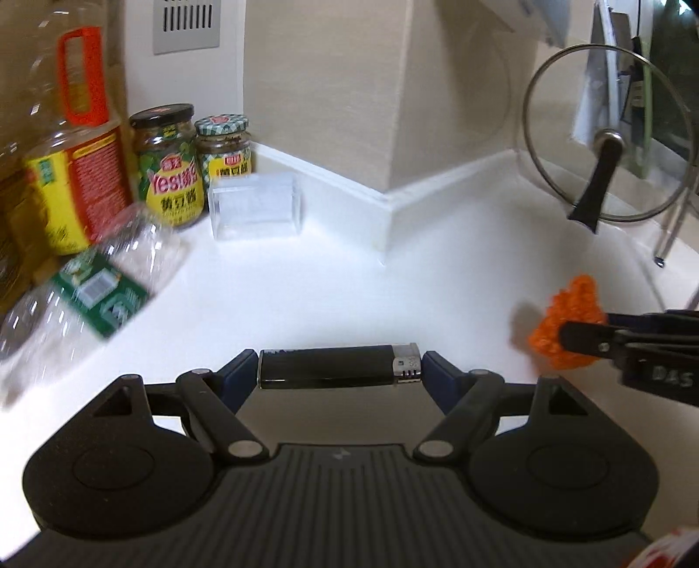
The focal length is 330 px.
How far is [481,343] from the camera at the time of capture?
222 mm

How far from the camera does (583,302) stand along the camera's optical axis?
0.161 meters

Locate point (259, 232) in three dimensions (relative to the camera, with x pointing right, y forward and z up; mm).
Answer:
(-79, 310, 46)

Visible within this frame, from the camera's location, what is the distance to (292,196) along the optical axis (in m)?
0.316

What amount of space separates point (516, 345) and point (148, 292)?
11.32 inches

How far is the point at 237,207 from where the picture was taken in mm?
303

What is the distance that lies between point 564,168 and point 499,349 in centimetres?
48.4

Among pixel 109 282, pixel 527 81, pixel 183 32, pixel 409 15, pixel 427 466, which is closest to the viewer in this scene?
pixel 427 466

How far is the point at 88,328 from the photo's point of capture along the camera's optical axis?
0.187 metres

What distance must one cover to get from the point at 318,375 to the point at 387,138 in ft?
0.619

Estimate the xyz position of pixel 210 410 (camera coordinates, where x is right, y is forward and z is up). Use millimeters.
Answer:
(-34, 76, -34)

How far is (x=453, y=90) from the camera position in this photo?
0.263m

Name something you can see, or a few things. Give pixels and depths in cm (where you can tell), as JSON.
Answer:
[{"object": "clear plastic box", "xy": [256, 206]}, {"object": "glass pot lid", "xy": [607, 136]}, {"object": "orange mesh wad", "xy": [568, 315]}, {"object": "black lighter", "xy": [340, 366], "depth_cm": 14.4}, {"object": "white counter", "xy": [332, 280], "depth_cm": 26.5}, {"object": "green label", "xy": [96, 297], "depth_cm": 19.3}]

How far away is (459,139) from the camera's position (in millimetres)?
321

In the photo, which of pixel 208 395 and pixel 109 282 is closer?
pixel 208 395

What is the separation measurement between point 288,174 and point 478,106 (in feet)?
0.775

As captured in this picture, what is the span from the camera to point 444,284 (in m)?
0.271

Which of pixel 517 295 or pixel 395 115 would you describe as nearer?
pixel 395 115
